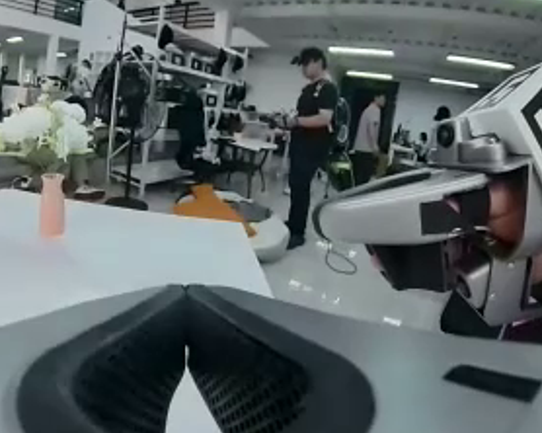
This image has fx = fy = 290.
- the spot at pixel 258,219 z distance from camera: 2.402 m
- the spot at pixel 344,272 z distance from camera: 2.472 m
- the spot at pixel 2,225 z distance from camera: 0.491 m
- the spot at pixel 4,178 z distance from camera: 1.814 m
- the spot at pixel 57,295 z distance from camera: 0.395 m
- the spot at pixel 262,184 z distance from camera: 4.049 m
